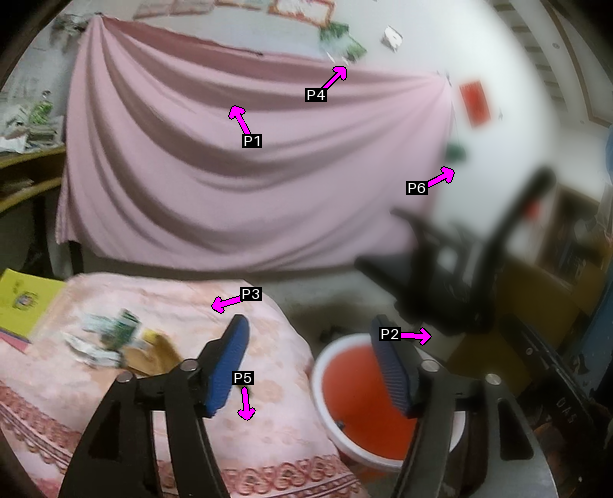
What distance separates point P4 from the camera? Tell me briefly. Roughly 77.5 cm.
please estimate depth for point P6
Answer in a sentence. It's about 119.1 cm away.
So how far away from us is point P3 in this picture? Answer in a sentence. I'd say 30.7 cm.
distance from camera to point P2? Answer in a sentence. The depth is 122.4 cm.
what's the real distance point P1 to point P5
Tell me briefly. Roughly 96.2 cm.
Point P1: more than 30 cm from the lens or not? yes
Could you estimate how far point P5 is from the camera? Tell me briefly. Close to 18.8 cm.
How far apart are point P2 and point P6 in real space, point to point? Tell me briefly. Close to 101.5 cm.
